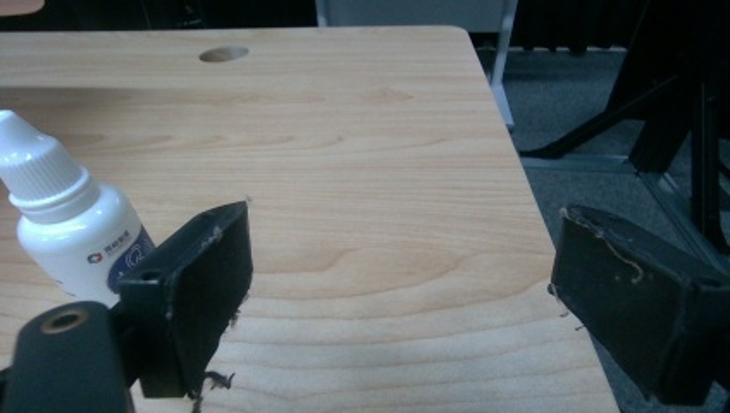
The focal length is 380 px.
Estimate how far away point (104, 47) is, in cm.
40.4
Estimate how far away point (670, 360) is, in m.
0.06
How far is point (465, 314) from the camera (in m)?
0.14
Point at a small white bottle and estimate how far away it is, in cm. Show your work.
Location: (64, 228)
Opposite edges: (23, 249), (87, 170)
Apparent span = √((87 - 23)² + (249 - 170)²) = 102 px
True span ≈ 2.9 cm
Distance from the camera = focal length × true span / apparent span = 380 × 2.9 / 102 = 10.8 cm
